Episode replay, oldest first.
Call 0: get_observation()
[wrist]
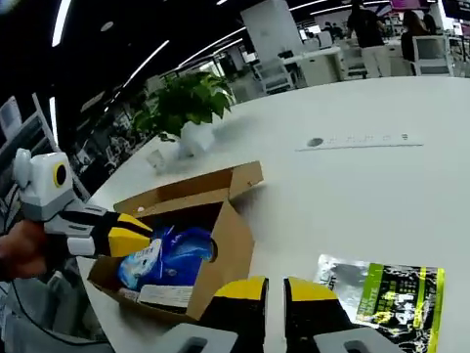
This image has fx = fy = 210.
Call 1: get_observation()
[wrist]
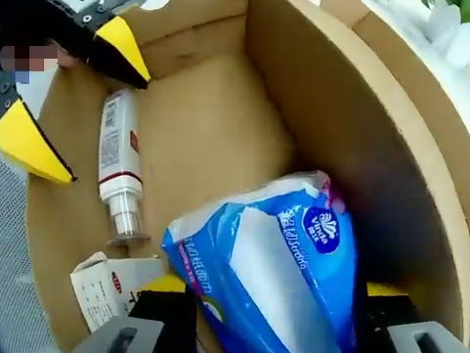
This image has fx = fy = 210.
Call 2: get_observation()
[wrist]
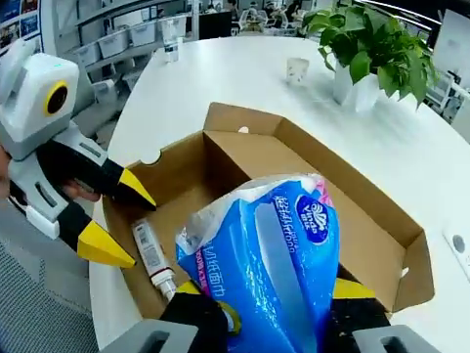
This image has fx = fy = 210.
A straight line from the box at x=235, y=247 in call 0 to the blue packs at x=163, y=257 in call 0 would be 0.116 m long.
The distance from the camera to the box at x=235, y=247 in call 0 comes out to 0.249 m.
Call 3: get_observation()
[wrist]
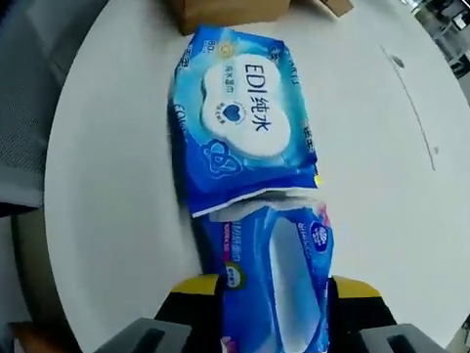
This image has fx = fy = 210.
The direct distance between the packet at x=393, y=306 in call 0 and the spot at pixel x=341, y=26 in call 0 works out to 6.486 m.
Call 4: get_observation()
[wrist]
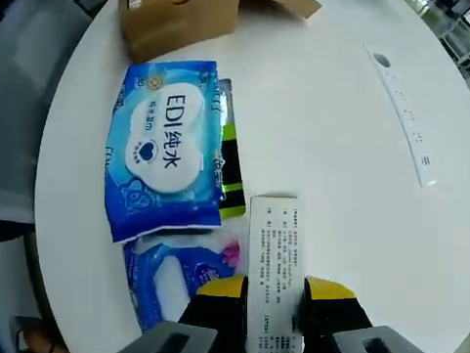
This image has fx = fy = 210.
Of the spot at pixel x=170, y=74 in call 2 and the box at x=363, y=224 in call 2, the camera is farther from the spot at pixel x=170, y=74 in call 2.
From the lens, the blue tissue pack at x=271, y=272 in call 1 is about 0.068 m away.
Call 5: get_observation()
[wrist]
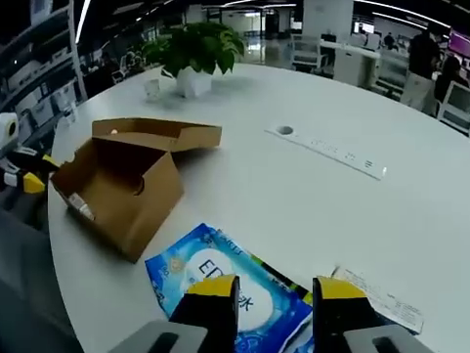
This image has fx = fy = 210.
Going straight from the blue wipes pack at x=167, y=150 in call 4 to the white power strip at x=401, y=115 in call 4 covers 0.341 m.
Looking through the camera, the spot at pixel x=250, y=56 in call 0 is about 5.151 m away.
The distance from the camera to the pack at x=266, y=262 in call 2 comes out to 0.074 m.
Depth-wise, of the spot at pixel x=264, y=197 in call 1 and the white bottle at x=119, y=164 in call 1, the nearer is the spot at pixel x=264, y=197 in call 1.
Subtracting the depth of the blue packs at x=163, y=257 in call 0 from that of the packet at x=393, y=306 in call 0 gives -0.149 m.
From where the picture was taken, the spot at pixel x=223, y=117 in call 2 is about 0.276 m away.
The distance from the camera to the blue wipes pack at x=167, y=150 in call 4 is 0.169 m.
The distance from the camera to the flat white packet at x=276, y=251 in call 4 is 0.091 m.
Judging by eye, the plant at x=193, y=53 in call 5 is 0.606 m from the camera.
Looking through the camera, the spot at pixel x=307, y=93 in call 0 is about 0.855 m away.
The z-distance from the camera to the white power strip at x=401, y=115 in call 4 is 0.245 m.
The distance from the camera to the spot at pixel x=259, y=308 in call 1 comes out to 0.063 m.
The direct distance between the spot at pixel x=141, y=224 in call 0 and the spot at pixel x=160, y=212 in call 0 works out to 0.099 m.
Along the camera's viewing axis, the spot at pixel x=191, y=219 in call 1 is 0.098 m out.
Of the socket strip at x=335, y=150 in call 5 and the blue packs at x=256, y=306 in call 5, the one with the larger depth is the socket strip.
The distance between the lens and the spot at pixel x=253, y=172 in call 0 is 0.353 m.
